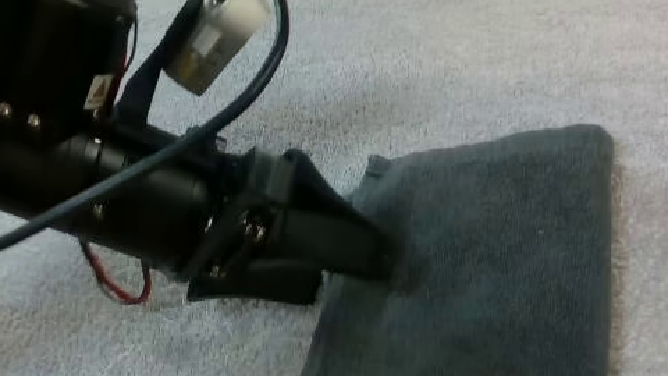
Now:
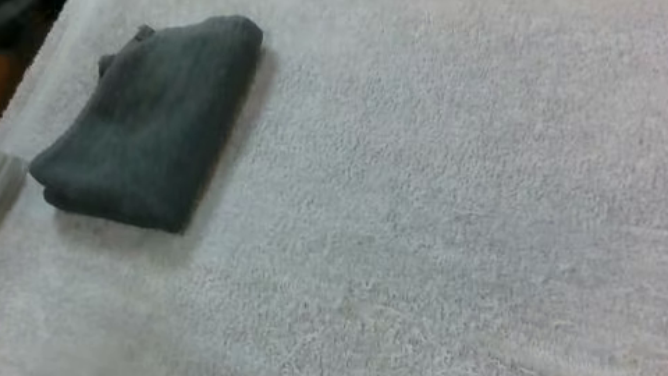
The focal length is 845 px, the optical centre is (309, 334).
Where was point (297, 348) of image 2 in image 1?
[109, 369]
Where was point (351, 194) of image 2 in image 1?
hidden
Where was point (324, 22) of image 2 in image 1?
hidden
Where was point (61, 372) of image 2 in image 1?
out of view
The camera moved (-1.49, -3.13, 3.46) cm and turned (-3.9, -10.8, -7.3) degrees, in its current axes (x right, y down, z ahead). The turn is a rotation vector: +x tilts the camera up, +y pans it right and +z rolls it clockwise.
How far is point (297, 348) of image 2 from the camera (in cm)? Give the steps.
In image 1: (109, 369)
Lens distortion: small
Corrected for the turn = (109, 369) rotated by (3.9, 10.8, 7.3) degrees = (272, 296)
Parallax in y = 296 - 348 = -52 px
Pixels from centre = 296 - 334 = -38 px
Depth = (focal length * move down - pixels from centre * move ahead) / parallax = (845 * (-3.13) - (-38) * 3.46) / (-52) = (-2644.85 - (-131.48)) / (-52) = -2513.37 / (-52) = 48.3 cm
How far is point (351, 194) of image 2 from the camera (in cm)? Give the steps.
In image 1: hidden, so can't triangulate
Estimated depth ~ 50.7 cm
